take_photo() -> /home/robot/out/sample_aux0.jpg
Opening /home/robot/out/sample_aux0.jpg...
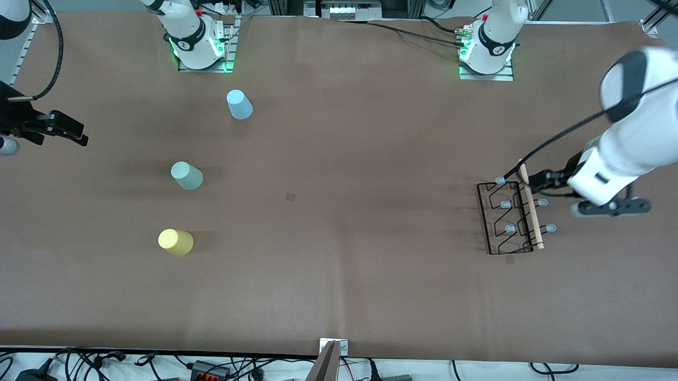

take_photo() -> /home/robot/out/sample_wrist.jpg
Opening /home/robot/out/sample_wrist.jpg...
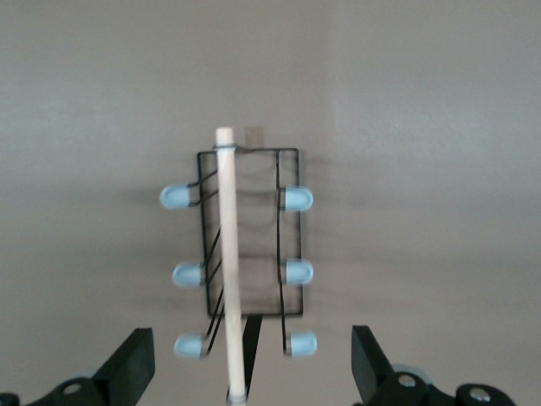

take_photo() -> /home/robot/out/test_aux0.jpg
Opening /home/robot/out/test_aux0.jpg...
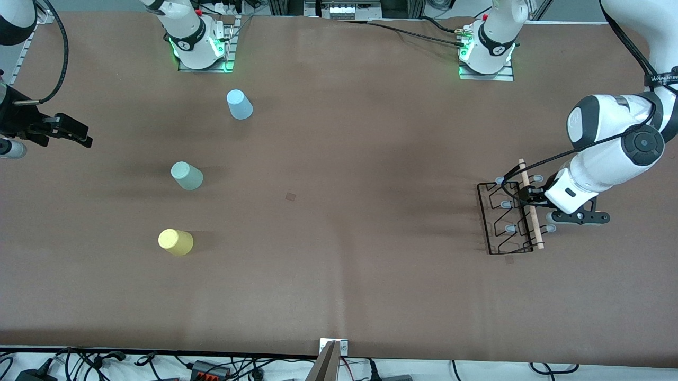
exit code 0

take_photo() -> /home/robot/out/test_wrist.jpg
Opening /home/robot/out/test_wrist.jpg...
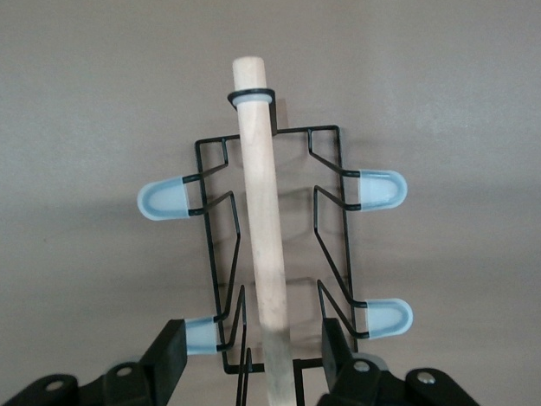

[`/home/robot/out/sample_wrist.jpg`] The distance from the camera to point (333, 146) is 430 millimetres.
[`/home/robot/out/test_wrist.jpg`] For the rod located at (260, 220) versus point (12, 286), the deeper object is point (12, 286).
